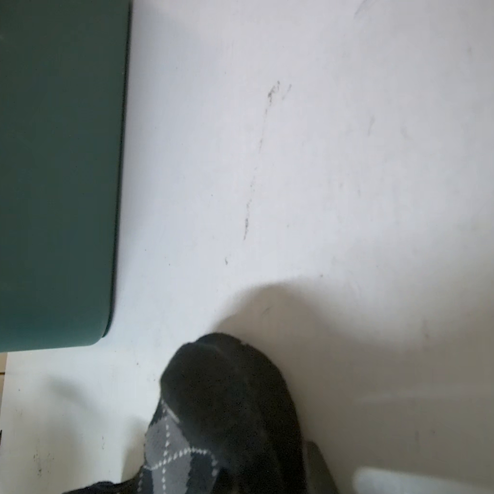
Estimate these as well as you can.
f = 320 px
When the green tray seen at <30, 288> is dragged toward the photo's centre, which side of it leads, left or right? right
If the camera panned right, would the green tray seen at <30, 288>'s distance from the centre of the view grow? yes
